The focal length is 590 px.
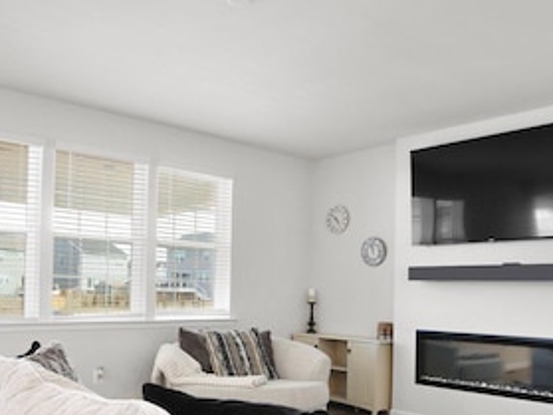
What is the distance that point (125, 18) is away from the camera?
3.22m

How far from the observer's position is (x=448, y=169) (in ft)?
17.0

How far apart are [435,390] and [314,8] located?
3420 mm

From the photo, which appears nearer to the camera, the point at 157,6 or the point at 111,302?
the point at 157,6

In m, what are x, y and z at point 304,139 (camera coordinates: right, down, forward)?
(0.24, -0.61, 5.71)

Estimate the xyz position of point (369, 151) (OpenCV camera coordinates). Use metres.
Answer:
(0.90, -0.52, 6.06)

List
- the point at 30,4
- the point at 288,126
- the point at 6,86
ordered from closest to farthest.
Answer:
the point at 30,4, the point at 6,86, the point at 288,126

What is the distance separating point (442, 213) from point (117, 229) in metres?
2.75

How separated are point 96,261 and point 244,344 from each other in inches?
55.6

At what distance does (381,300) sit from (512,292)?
1.31 meters

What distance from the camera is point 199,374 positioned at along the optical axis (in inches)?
178

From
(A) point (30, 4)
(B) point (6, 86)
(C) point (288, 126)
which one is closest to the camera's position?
(A) point (30, 4)

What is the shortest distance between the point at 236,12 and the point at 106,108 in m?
1.95

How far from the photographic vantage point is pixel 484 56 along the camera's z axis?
3.79 meters

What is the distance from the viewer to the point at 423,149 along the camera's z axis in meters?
5.35

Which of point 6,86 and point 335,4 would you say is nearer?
point 335,4

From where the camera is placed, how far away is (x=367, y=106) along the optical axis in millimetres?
4711

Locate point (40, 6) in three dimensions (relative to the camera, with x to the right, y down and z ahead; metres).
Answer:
(-1.22, -1.01, 3.08)

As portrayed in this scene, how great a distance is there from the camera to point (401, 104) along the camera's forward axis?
4.68 m

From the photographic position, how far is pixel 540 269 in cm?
444

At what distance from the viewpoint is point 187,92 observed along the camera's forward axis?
172 inches

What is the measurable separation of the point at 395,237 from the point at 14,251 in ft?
11.0

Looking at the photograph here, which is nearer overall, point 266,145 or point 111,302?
point 111,302
